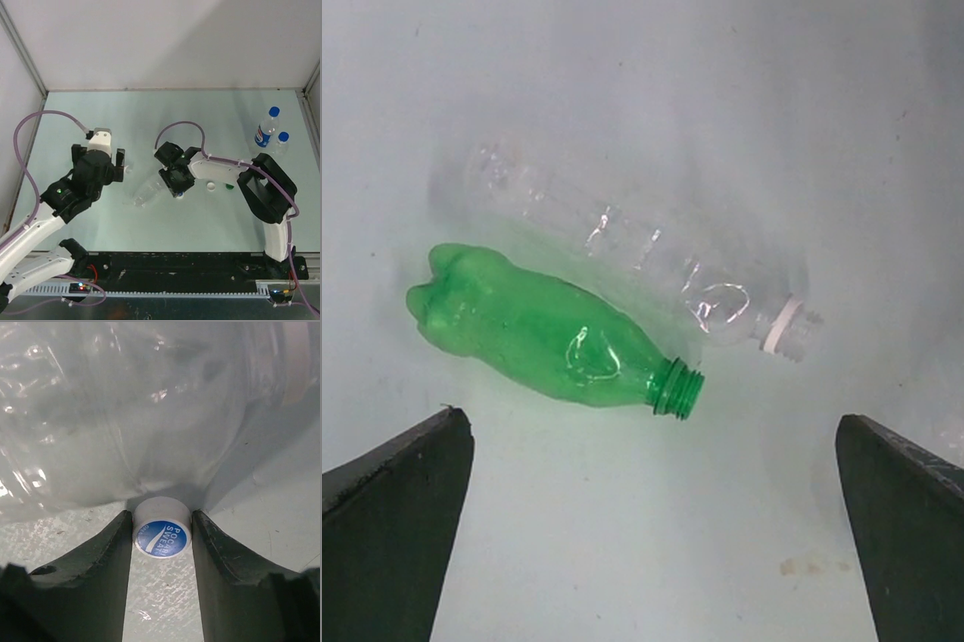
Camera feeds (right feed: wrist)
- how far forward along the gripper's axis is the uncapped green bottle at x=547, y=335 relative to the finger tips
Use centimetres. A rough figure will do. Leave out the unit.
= 13
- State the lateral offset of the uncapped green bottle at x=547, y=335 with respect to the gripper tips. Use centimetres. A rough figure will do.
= left by 5
